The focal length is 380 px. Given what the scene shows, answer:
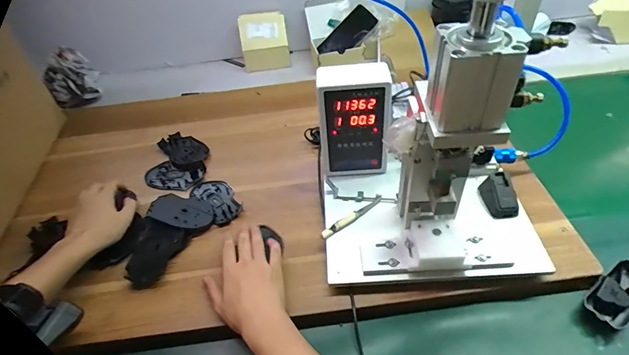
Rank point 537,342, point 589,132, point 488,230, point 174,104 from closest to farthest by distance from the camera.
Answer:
point 537,342
point 488,230
point 174,104
point 589,132

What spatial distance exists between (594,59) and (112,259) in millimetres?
1175

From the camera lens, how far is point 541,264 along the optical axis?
1.691ft

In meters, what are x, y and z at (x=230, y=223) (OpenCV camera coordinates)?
(-0.138, 0.076, 0.631)

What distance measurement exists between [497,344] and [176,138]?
661 millimetres

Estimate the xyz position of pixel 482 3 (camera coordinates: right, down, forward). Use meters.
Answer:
(0.135, -0.139, 0.308)

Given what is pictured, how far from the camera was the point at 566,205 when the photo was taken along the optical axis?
68.8 centimetres

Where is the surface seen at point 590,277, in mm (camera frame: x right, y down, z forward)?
(378, 137, 528)

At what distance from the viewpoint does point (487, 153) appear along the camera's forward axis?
61.1 cm

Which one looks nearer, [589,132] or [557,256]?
[557,256]

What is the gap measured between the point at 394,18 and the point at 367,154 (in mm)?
520

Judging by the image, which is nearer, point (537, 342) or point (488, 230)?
point (537, 342)

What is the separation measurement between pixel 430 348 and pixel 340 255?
0.166 m

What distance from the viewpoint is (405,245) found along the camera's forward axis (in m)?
0.532

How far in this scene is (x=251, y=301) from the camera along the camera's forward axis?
0.474 metres

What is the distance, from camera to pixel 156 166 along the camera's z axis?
0.732m

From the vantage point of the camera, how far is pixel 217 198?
2.198ft

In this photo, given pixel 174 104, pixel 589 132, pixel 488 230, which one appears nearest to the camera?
pixel 488 230

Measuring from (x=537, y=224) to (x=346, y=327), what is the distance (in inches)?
13.11

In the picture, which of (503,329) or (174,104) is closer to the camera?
(503,329)

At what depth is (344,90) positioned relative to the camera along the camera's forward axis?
54.8 centimetres

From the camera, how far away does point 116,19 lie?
81.7cm

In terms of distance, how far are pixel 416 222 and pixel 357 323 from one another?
0.527 feet
